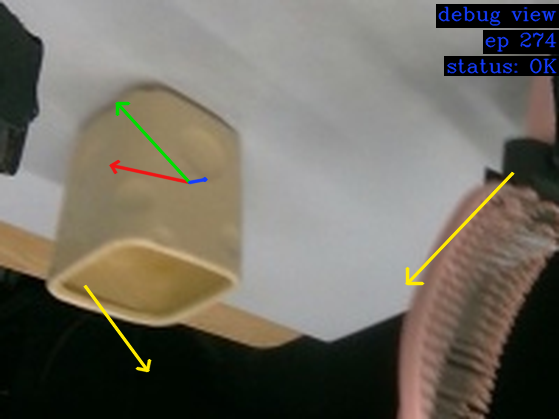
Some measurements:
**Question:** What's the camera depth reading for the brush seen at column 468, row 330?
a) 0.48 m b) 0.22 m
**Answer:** b

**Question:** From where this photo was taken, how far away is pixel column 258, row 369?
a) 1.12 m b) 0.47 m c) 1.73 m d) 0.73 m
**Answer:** c

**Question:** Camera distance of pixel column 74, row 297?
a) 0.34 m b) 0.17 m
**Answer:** a

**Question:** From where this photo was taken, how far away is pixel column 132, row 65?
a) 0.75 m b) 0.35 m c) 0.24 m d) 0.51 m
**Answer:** b

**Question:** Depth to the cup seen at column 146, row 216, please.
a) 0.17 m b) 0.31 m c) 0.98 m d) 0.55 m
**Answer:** b

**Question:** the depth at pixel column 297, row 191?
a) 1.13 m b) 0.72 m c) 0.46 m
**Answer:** c

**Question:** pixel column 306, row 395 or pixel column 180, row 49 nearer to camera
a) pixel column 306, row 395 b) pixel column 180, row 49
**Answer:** b

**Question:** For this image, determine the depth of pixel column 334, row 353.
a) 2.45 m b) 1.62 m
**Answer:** b

